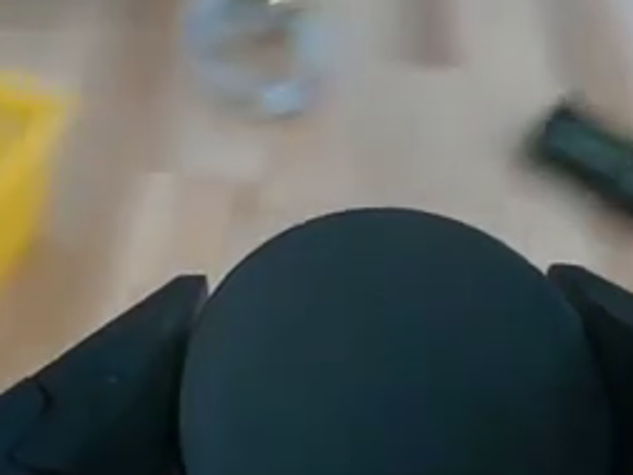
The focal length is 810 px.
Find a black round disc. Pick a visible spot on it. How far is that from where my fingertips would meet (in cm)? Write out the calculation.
Where the fingertips would meet: pixel (386, 304), depth ≈ 11.0 cm
Black round disc: pixel (396, 421), depth ≈ 7.9 cm
Forward = object depth - fingertip depth = 7.9 - 11.0 = -3.1 cm
Right of the fingertips ≈ -0.2 cm
Down from the fingertips ≈ 0.6 cm
Total distance = √(forward² + right² + down²) = √((-3.1)² + (-0.2)² + 0.6²) = 3.2 cm
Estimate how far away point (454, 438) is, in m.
0.08
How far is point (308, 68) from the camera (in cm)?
37.7
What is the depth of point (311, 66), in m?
0.38
